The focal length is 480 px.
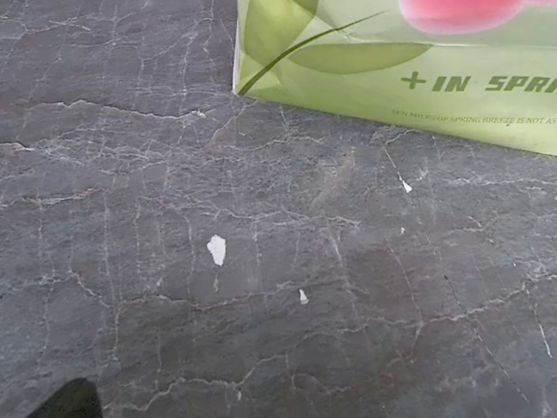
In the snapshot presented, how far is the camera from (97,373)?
163mm

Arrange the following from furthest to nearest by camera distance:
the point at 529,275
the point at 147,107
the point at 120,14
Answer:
the point at 120,14
the point at 147,107
the point at 529,275

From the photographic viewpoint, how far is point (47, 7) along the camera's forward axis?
24.1 centimetres

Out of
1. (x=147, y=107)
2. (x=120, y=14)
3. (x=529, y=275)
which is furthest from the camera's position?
(x=120, y=14)

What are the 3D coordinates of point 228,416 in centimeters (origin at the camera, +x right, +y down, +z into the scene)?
(-1.3, 5.5, 15.3)

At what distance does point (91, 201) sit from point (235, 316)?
0.070 meters

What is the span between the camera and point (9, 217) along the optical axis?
190 mm

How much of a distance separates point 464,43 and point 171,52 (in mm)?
133

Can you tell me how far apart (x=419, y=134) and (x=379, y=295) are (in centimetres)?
6.4

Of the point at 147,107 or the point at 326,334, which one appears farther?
the point at 147,107

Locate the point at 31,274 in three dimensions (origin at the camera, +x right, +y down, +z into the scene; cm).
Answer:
(-8.1, 1.8, 17.9)

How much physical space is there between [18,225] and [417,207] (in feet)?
0.470

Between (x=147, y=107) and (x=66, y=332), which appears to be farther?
(x=147, y=107)

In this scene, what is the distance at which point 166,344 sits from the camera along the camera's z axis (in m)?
0.164

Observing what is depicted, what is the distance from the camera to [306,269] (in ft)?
0.554

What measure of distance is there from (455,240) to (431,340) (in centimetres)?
3.4

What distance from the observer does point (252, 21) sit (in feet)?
0.529

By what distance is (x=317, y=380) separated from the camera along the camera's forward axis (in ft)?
0.504

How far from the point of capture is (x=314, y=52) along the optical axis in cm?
16.1

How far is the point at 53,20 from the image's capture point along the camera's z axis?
236 millimetres

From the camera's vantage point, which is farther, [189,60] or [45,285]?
[189,60]

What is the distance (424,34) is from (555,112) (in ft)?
0.187

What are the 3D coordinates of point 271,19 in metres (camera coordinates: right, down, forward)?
(-0.002, -0.059, 0.156)
